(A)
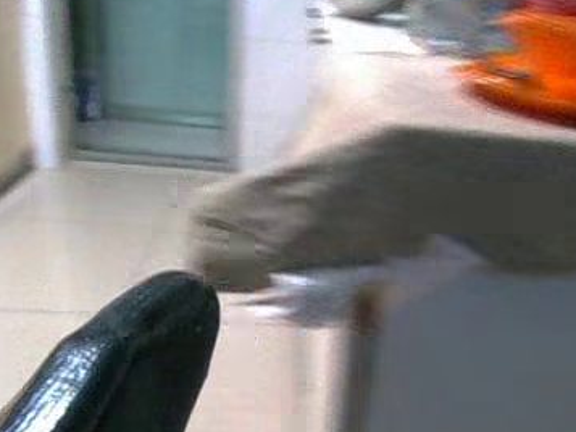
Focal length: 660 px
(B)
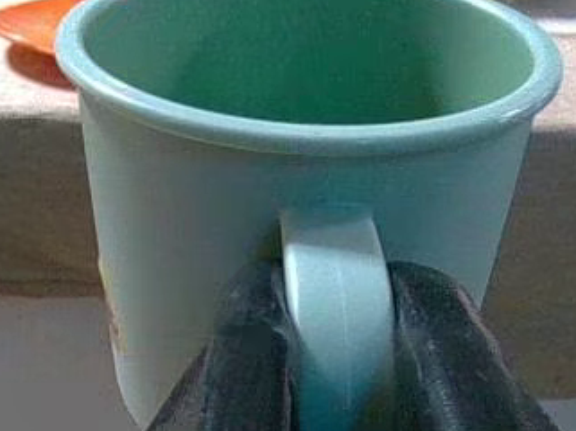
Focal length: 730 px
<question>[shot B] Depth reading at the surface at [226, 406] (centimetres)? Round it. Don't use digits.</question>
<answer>Seven centimetres.</answer>
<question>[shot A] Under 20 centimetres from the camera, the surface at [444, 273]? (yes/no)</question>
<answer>No.</answer>
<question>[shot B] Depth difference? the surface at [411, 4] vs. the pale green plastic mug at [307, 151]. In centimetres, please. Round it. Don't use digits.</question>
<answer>Seven centimetres.</answer>
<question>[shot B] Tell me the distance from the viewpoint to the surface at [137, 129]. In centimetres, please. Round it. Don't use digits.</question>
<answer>Ten centimetres.</answer>
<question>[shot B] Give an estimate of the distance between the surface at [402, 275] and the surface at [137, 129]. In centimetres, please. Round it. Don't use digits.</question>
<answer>Four centimetres.</answer>
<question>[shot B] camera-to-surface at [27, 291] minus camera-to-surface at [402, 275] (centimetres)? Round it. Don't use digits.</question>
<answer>Twenty-six centimetres.</answer>
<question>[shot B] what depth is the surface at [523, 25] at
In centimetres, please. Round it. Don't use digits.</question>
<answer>Fourteen centimetres.</answer>
